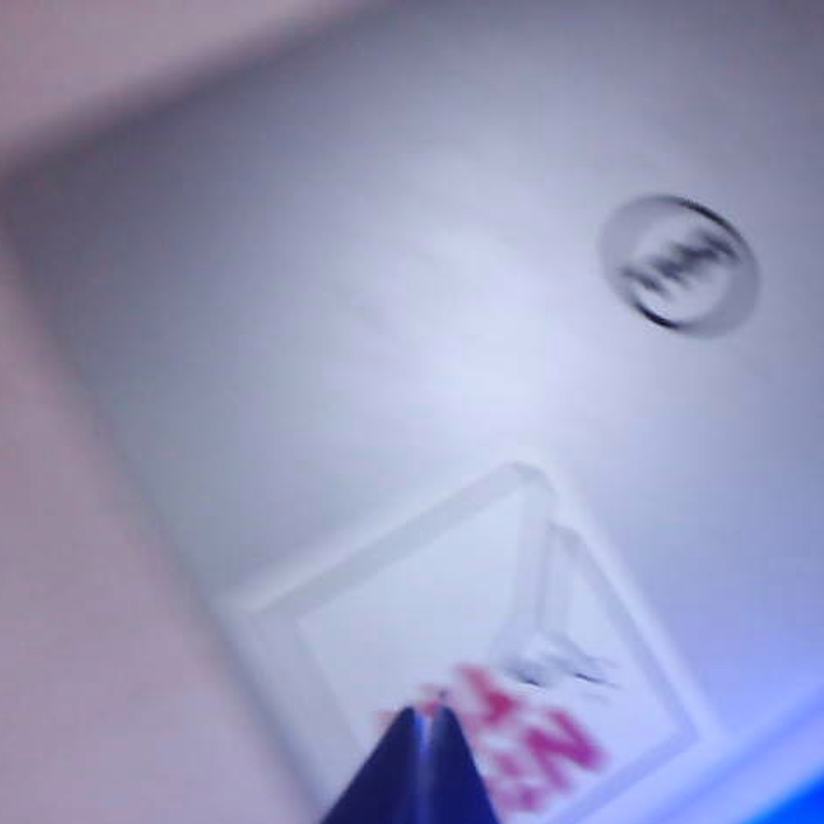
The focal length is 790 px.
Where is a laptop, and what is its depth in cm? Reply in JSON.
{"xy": [561, 366], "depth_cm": 21.2}
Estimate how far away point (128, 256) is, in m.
0.207
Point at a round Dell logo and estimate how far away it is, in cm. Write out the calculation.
Location: (676, 260)
Opposite edges: (612, 219), (750, 311)
Apparent size = sqrt((750 - 612)**2 + (311 - 219)**2) = 166 px
Actual size ~ 4.6 cm
Distance = focal length * actual size / apparent size = 790 * 4.6 / 166 = 21.9 cm
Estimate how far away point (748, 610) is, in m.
0.203
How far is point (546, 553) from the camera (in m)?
0.202
